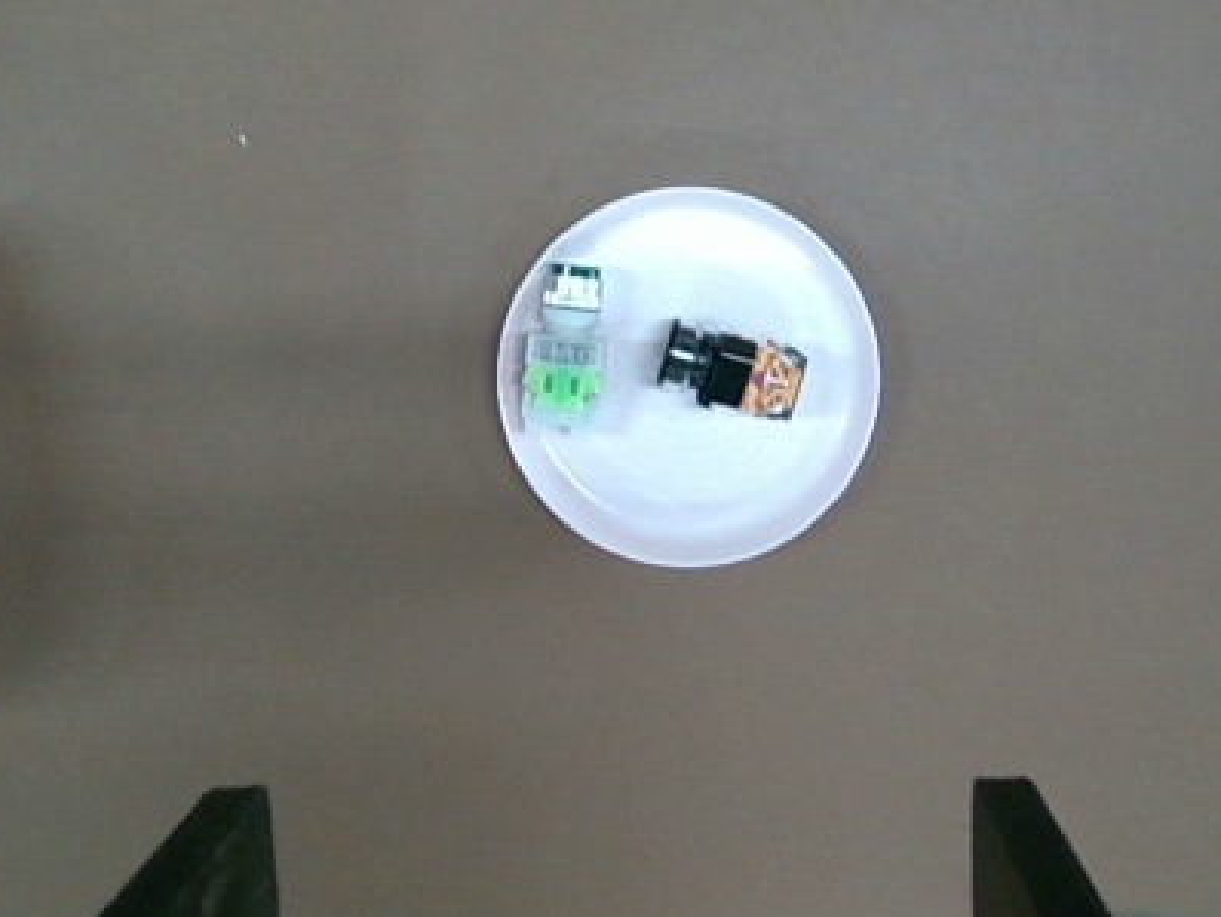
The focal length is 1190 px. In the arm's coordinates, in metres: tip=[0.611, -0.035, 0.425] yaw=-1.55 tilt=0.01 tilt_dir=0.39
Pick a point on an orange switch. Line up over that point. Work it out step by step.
Orange switch: at (728, 375)
Spot straight below the gripper: (674, 401)
Gap right in the picture ≈ 0.026 m
Gap up in the picture ≈ 0.014 m
Picture right, in the arm's axes = (cos(yaw), sin(yaw)) = (cos(-1.55), sin(-1.55)) = (0.021, -1.000)
Picture up, in the arm's axes = (-sin(yaw), cos(yaw)) = (1.000, 0.021)
Move = gap right * picture right + gap up * picture up = 0.026 * (0.021, -1.000) + 0.014 * (1.000, 0.021) = (0.015, -0.026) m
Goal = tip + move = (0.611, -0.035) + (0.015, -0.026) = (0.626, -0.061) m
Length of the move = sqrt(0.015^2 + (-0.026)^2) = 0.030 m
Lined up already (within 0.02 m)? 0.030 >= 0.02, so no
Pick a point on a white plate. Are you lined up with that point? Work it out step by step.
White plate: at (694, 507)
Spot straight below the gripper: (674, 401)
Gap right in the picture ≈ 0.009 m
Gap up in the picture ≈ -0.053 m
Picture right, in the arm's axes = (cos(yaw), sin(yaw)) = (cos(-1.55), sin(-1.55)) = (0.021, -1.000)
Picture up, in the arm's axes = (-sin(yaw), cos(yaw)) = (1.000, 0.021)
Move = gap right * picture right + gap up * picture up = 0.009 * (0.021, -1.000) + (-0.053) * (1.000, 0.021) = (-0.053, -0.010) m
Goal = tip + move = (0.611, -0.035) + (-0.053, -0.010) = (0.558, -0.045) m
Length of the move = sqrt((-0.053)^2 + (-0.010)^2) = 0.054 m
Lined up (within 0.02 m)? 0.054 >= 0.02, so no
